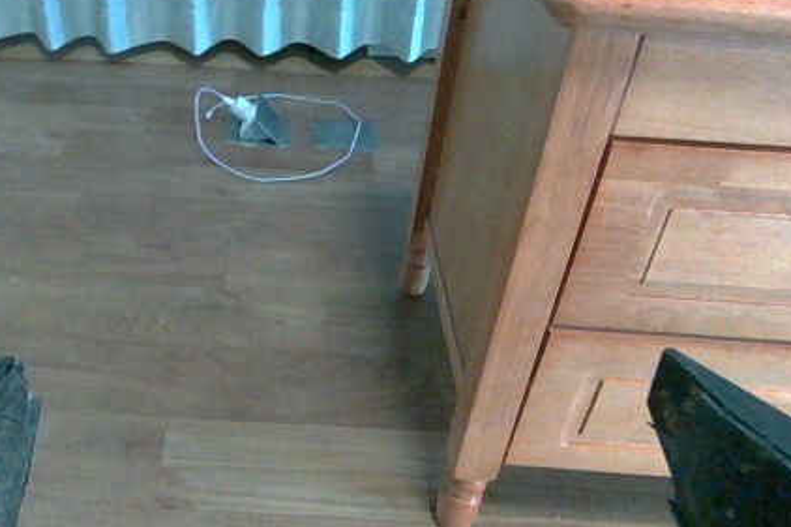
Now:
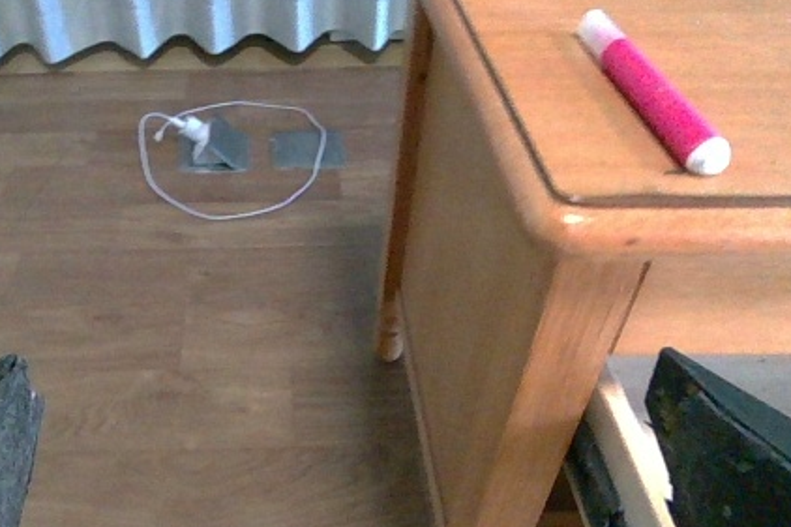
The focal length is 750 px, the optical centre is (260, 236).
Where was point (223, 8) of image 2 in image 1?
[273, 14]
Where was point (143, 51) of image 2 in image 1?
[196, 49]
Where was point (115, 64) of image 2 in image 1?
[169, 60]
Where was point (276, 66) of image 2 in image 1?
[317, 72]
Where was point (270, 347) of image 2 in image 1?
[307, 278]
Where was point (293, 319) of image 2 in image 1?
[327, 259]
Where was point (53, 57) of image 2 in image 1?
[113, 48]
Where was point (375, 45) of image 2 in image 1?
[409, 58]
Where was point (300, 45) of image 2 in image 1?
[341, 53]
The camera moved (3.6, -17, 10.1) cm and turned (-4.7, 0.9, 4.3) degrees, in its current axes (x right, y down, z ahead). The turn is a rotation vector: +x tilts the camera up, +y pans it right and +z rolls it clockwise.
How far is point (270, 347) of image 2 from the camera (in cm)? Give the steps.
Match in image 1: (307, 278)
Lens distortion: small
With the camera's turn undone = (307, 278) rotated by (4.7, -0.9, -4.3) degrees = (296, 213)
Parallax in y = 213 - 347 = -134 px
Pixels from centre = 213 - 236 = -23 px
Depth = (focal length * move down - pixels from centre * move ahead) / parallax = (750 * (-17) - (-23) * 10.1) / (-134) = (-12750 - (-232.3)) / (-134) = -12517.7 / (-134) = 93.4 cm
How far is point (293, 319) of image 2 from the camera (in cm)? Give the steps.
Match in image 1: (327, 259)
Lens distortion: small
With the camera's turn undone = (327, 259) rotated by (4.7, -0.9, -4.3) degrees = (314, 193)
Parallax in y = 193 - 319 = -126 px
Pixels from centre = 193 - 236 = -43 px
Depth = (focal length * move down - pixels from centre * move ahead) / parallax = (750 * (-17) - (-43) * 10.1) / (-126) = (-12750 - (-434.3)) / (-126) = -12315.7 / (-126) = 97.7 cm
